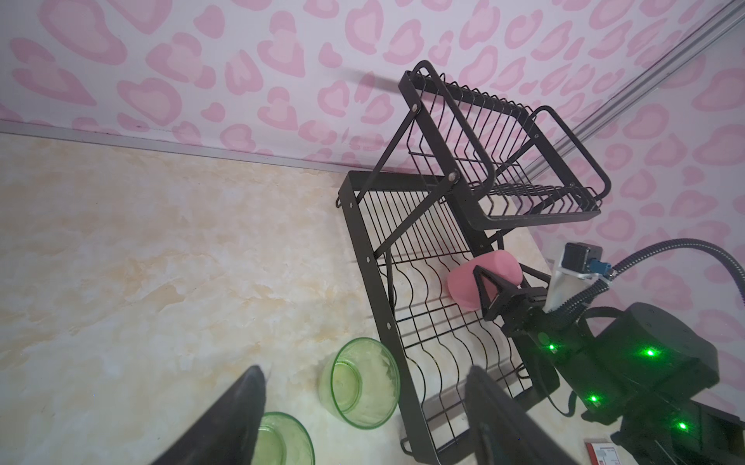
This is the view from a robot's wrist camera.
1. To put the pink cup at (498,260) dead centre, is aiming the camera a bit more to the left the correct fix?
no
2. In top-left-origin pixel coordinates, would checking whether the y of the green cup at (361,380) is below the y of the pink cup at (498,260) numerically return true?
no
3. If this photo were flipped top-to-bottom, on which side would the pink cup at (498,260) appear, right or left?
right
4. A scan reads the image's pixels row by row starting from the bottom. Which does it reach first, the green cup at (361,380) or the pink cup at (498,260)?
the green cup
